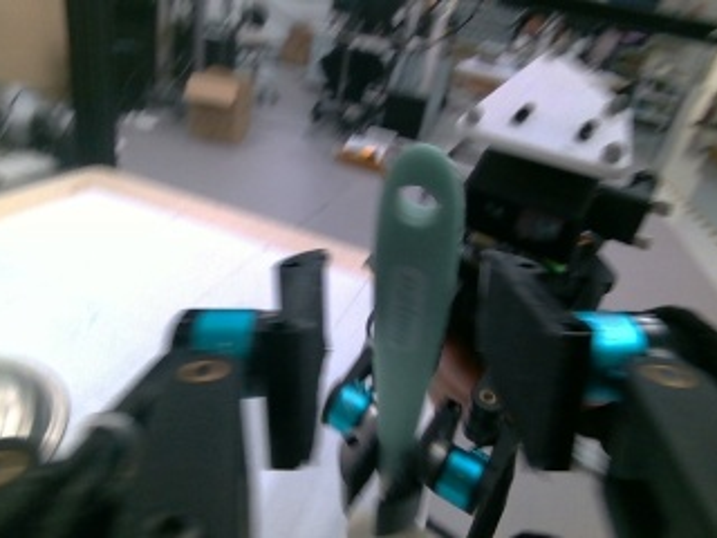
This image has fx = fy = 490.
how far apart the green handle at x=415, y=326 and point x=14, y=137
Give it in m. Just about 2.59 m.
From the camera, how far is the green handle at x=415, y=326? Give it in m. 0.11 m, roughly.
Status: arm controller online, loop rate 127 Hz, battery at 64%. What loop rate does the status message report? The reported loop rate is 127 Hz.
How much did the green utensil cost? Can't tell from the photo.
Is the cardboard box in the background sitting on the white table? No, the cardboard box is on the floor.
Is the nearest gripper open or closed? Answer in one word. Open
what depth is point x=14, y=137 at
Give it in m. It's roughly 2.12 m from the lens.
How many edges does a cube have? A cube has 12 edges.
